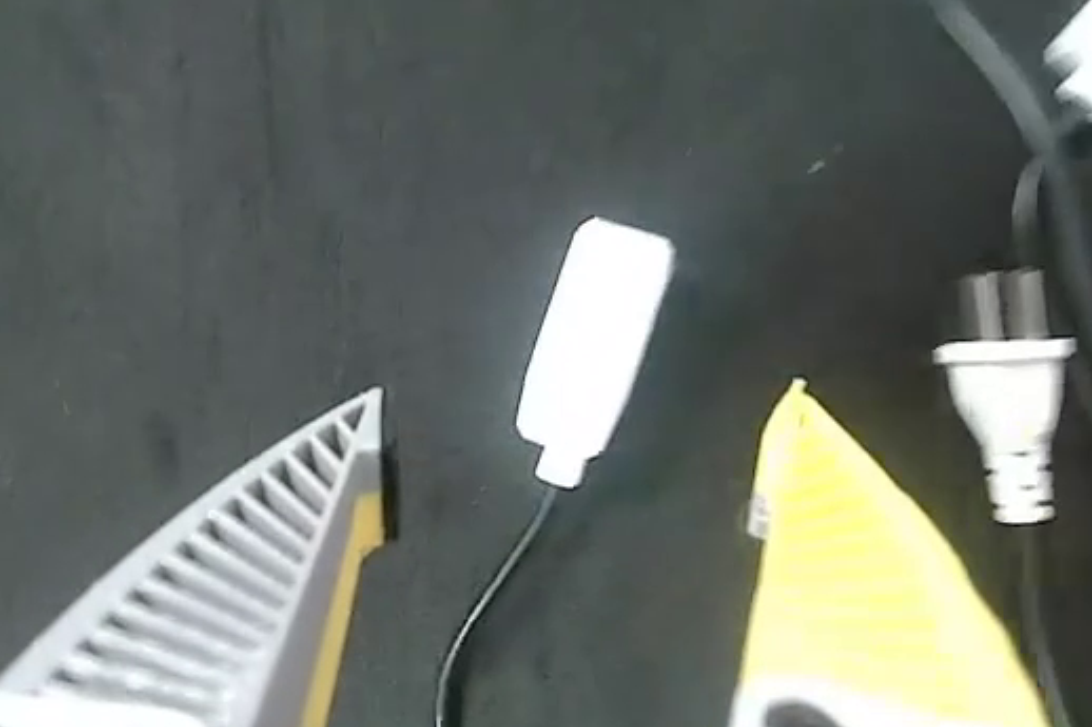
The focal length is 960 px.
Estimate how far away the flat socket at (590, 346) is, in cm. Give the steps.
Actual span ≈ 5.9 cm
Endpoints: (543, 482), (632, 227)
Span in the image = sqrt((632 - 543)^2 + (482 - 227)^2) = 270 px
Depth = focal length * actual span / span in the image = 960 * 5.9 / 270 = 21.0 cm
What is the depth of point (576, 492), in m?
0.22
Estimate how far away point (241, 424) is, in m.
0.24
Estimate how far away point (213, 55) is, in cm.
26.8
